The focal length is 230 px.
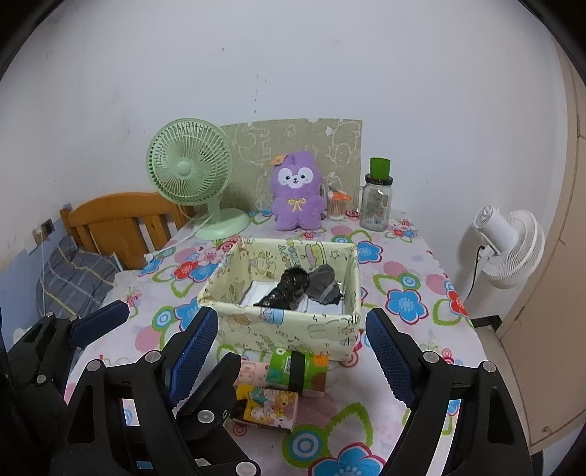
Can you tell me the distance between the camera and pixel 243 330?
27.3 cm

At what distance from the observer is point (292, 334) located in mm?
251

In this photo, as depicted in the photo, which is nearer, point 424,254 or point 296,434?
point 296,434

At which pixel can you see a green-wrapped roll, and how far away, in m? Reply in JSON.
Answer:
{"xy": [296, 370], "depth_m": 0.247}

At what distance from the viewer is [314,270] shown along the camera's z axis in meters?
0.366

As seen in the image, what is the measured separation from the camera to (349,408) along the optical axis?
221 mm

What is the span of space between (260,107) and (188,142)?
261 mm

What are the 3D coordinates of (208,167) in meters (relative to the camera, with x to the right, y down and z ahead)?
(-0.182, -0.183, 0.447)

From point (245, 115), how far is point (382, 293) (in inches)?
23.26

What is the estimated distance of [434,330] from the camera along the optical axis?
0.979 ft

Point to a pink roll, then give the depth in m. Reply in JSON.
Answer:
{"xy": [253, 371], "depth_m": 0.266}

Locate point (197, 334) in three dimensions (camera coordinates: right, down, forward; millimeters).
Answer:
(-42, 38, 90)

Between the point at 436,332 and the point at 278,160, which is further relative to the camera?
the point at 278,160

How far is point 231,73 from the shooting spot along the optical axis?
0.488 m

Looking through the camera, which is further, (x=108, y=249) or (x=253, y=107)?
(x=108, y=249)

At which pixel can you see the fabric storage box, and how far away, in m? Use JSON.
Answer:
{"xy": [286, 322], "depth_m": 0.240}

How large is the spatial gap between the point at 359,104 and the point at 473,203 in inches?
20.94

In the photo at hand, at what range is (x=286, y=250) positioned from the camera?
0.371m

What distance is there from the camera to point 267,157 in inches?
24.93

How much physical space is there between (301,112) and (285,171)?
7.34 inches

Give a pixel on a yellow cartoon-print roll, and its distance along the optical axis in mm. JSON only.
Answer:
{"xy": [269, 402], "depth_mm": 215}
